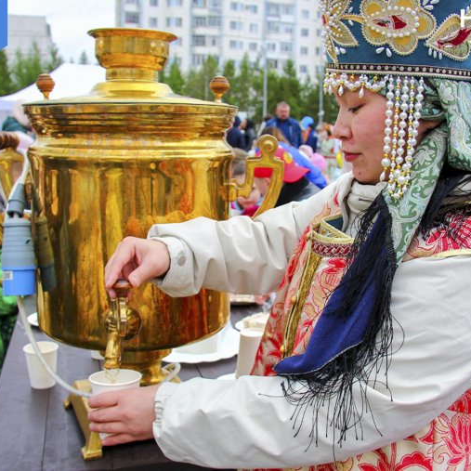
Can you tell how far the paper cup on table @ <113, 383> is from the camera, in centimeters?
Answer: Estimated at 140 cm.
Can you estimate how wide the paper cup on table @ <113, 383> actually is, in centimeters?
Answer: Around 7 cm, I'd say.
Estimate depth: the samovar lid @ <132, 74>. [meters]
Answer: The depth is 1.52 m.
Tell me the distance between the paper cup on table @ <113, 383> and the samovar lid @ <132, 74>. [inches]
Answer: Around 19 in, point to point.
